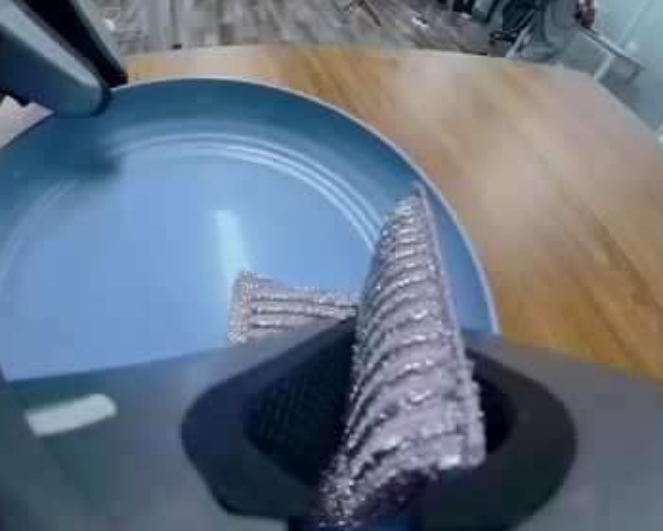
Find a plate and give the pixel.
<132, 218>

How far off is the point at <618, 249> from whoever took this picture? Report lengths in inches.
7.0 in

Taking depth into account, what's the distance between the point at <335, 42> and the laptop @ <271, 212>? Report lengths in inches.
I can't find the laptop in this picture.

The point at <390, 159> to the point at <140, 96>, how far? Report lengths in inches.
5.9 in

